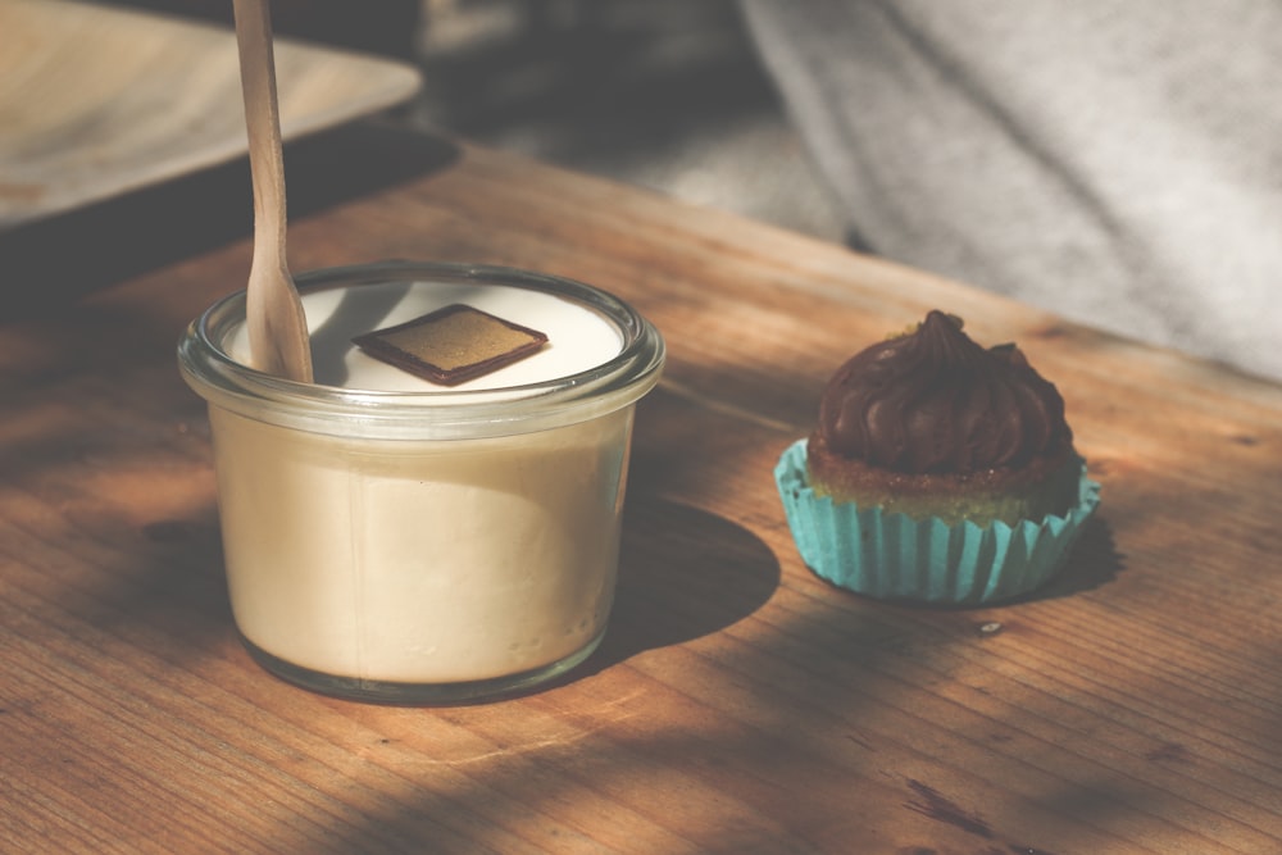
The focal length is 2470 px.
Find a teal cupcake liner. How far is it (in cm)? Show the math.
Location: (923, 545)
Endpoints: (790, 527), (1062, 563)
Span in the image = √((1062 - 790)² + (563 - 527)²) = 274 px
Actual span ≈ 6.2 cm
Distance = focal length · actual span / span in the image = 2470 · 6.2 / 274 = 55.9 cm
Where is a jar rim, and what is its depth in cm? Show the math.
Location: (424, 404)
Endpoints: (182, 369), (663, 362)
Span in the image = √((663 - 182)² + (369 - 362)²) = 481 px
Actual span ≈ 9.3 cm
Distance = focal length · actual span / span in the image = 2470 · 9.3 / 481 = 47.8 cm
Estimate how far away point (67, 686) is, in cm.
50.6
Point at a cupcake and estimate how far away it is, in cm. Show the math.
Location: (937, 473)
Endpoints: (778, 481), (1083, 465)
Span in the image = √((1083 - 778)² + (481 - 465)²) = 305 px
Actual span ≈ 6.9 cm
Distance = focal length · actual span / span in the image = 2470 · 6.9 / 305 = 55.9 cm
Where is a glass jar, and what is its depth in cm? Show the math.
Location: (424, 486)
Endpoints: (232, 594), (663, 355)
Span in the image = √((663 - 232)² + (594 - 355)²) = 493 px
Actual span ≈ 9.8 cm
Distance = focal length · actual span / span in the image = 2470 · 9.8 / 493 = 49.1 cm
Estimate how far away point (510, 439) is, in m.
0.476
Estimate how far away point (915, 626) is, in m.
0.551
